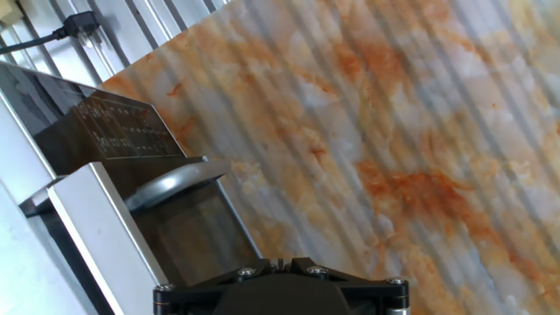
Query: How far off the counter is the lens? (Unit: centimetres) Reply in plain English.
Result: It's 46.3 centimetres up.
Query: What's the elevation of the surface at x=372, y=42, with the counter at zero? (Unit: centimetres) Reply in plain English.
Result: Its height is 0.0 centimetres.
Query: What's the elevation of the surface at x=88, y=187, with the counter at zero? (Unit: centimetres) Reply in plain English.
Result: It's 26.4 centimetres up.
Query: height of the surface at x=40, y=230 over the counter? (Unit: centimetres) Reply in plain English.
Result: It's 26.4 centimetres up.
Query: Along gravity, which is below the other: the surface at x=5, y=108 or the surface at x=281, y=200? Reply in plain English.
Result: The surface at x=281, y=200 is lower.
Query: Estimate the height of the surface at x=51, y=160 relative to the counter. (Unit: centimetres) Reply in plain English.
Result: Its height is 26.2 centimetres.
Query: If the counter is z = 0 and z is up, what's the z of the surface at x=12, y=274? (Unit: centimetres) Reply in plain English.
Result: Its height is 26.9 centimetres.
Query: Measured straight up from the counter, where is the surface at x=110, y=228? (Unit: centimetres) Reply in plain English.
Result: Its height is 26.5 centimetres.
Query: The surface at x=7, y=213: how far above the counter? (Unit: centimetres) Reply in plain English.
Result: Its height is 26.9 centimetres.
